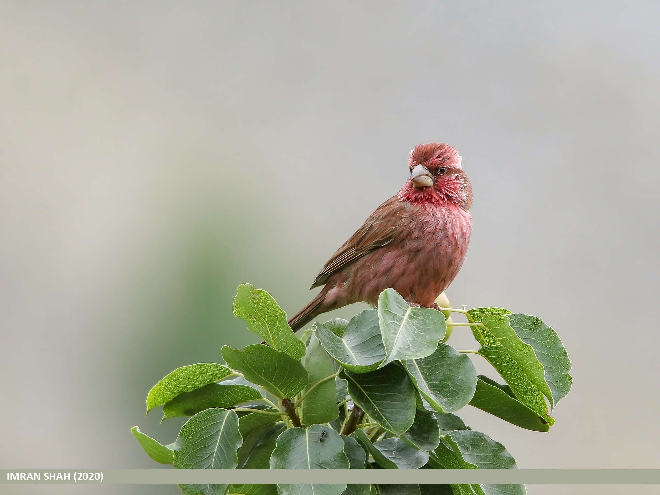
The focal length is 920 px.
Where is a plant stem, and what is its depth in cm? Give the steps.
Position in the image: (259, 411)
Opposite edges: (231, 409), (285, 413)
Apparent size = sqrt((285 - 231)^2 + (413 - 409)^2) = 54 px
Physical size ≈ 2.6 cm
Distance = focal length * physical size / apparent size = 920 * 2.6 / 54 = 44.3 cm
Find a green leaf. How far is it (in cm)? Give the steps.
Position in the image: (516, 364)
Opposite edges: (485, 314), (553, 422)
Apparent size = sqrt((553 - 485)^2 + (422 - 314)^2) = 128 px
Physical size ≈ 6.2 cm
Distance = focal length * physical size / apparent size = 920 * 6.2 / 128 = 44.6 cm
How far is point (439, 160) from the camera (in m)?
0.628
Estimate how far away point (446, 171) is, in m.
0.633
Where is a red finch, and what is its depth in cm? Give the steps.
Position in the image: (403, 240)
Opposite edges: (295, 330), (466, 175)
Apparent size = sqrt((466 - 295)^2 + (330 - 175)^2) = 231 px
Physical size ≈ 15.8 cm
Distance = focal length * physical size / apparent size = 920 * 15.8 / 231 = 62.9 cm
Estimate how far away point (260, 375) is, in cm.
43.0
